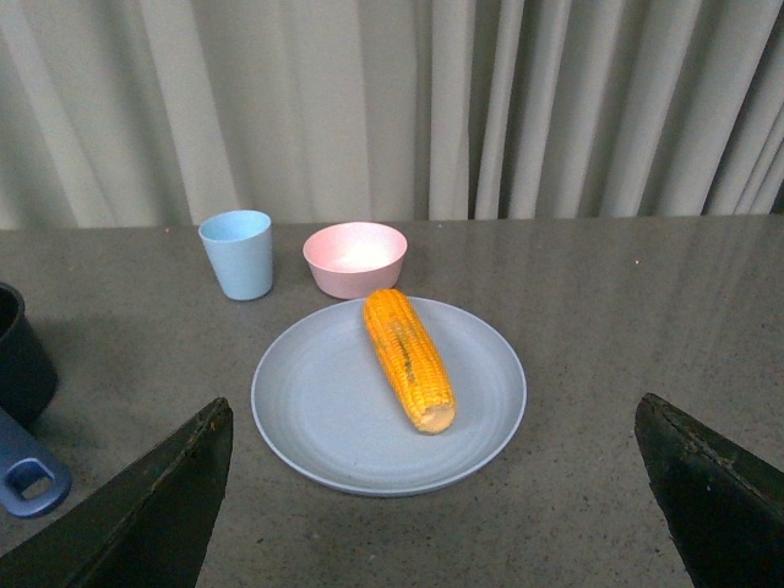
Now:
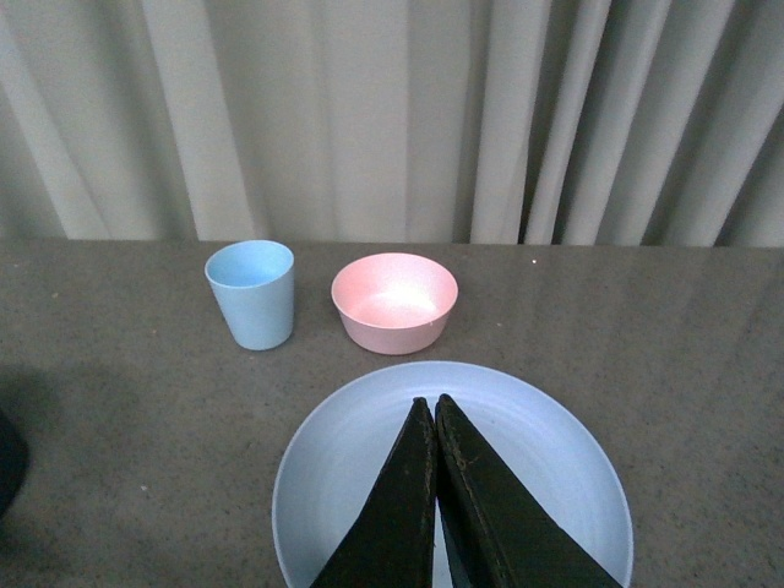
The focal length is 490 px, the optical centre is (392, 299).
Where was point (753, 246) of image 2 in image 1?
[670, 215]
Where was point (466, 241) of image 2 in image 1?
[425, 219]
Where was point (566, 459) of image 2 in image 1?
[485, 360]
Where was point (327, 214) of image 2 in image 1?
[304, 200]
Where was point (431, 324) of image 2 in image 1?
[385, 269]
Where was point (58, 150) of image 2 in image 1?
[72, 148]
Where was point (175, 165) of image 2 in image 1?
[172, 160]
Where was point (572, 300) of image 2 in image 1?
[509, 259]
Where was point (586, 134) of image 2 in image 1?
[516, 121]
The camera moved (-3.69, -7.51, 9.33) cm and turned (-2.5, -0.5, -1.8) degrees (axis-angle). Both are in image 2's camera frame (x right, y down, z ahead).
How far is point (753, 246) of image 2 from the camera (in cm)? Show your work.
Same point in image 1: (670, 215)
Lens distortion: small
With the camera's turn undone = (670, 215) rotated by (2.5, 0.5, 1.8) degrees = (681, 201)
Shift in x = 681 - 753 = -72 px
Pixels from centre = 681 - 392 = 289 px
Depth = (focal length * move right - pixels from centre * move ahead) / shift = (490 * (-3.69) - 289 * 9.33) / (-72) = (-1808.1 - 2696.37) / (-72) = -4504.47 / (-72) = 62.6 cm
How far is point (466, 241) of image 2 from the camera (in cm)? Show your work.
Same point in image 1: (425, 219)
Lens distortion: small
With the camera's turn undone = (425, 219) rotated by (2.5, 0.5, 1.8) degrees = (432, 198)
Shift in y = 198 - 241 = -43 px
Pixels from centre = 198 - 299 = -101 px
Depth = (focal length * move down - pixels from centre * move ahead) / shift = (490 * (-7.51) - (-101) * 9.33) / (-43) = (-3679.9 - (-942.33)) / (-43) = -2737.57 / (-43) = 63.7 cm
